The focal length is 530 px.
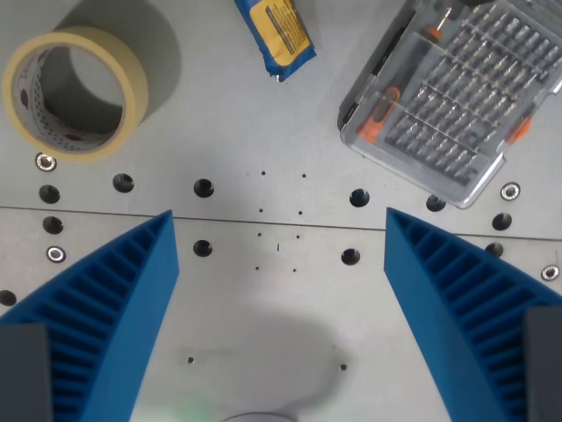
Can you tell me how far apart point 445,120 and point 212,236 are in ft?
0.750

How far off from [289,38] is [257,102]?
0.212ft

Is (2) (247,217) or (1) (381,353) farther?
(1) (381,353)

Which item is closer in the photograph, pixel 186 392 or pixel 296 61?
pixel 296 61

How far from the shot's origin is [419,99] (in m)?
0.425

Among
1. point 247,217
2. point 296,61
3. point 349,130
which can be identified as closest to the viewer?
point 296,61

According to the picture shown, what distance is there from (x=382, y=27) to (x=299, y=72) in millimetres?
73

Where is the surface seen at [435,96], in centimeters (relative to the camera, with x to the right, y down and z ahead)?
(12.1, -9.6, 42.4)

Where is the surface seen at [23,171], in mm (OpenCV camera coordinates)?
(-226, -39, 465)

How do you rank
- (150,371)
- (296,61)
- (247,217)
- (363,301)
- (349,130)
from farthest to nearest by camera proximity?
(150,371), (363,301), (247,217), (349,130), (296,61)

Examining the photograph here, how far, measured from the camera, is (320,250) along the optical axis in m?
0.500

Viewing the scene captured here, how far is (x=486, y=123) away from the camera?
433mm

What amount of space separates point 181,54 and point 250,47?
56mm

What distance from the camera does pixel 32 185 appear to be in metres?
0.470

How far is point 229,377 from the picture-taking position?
1.838 feet

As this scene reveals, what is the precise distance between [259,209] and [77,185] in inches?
6.35

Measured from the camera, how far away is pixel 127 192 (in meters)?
0.475

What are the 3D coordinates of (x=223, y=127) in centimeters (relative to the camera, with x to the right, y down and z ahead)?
(-5.1, -7.5, 45.1)

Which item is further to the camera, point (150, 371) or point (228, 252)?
point (150, 371)

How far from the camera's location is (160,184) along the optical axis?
47.2 cm

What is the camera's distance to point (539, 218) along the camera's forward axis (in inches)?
19.26

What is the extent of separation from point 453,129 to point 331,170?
0.106 m

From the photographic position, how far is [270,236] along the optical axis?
0.494 m
